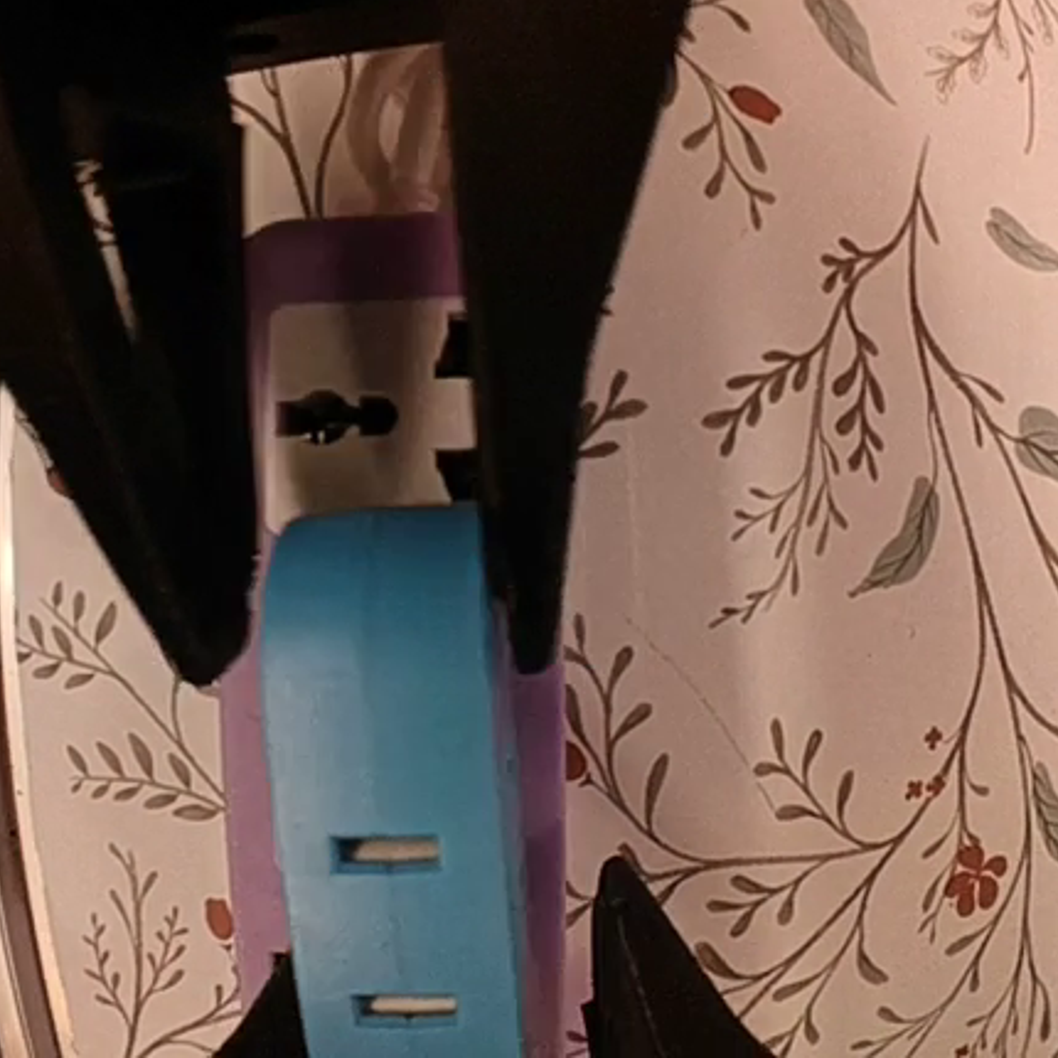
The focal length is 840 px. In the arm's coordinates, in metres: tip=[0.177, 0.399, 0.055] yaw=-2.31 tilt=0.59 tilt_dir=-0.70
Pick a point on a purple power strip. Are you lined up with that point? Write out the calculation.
Purple power strip: pixel (355, 259)
Where the gripper would land: (481, 895)
Gap right in the picture ≈ -0.017 m
Gap up in the picture ≈ 0.086 m
Picture right, in the arm's axes = (cos(yaw), sin(yaw)) = (cos(-2.31), sin(-2.31)) = (-0.674, -0.739)
Picture up, in the arm's axes = (-sin(yaw), cos(yaw)) = (0.739, -0.674)
Move = gap right × picture right + gap up × picture up = -0.017 × (-0.674, -0.739) + 0.086 × (0.739, -0.674) = (0.075, -0.045) m
Target = tip + move = (0.177, 0.399) + (0.075, -0.045) = (0.252, 0.354) m
Length of the move = √(0.075² + (-0.045)²) = 0.087 m
Lined up (within 0.02 m)? 0.087 ≥ 0.02, so no
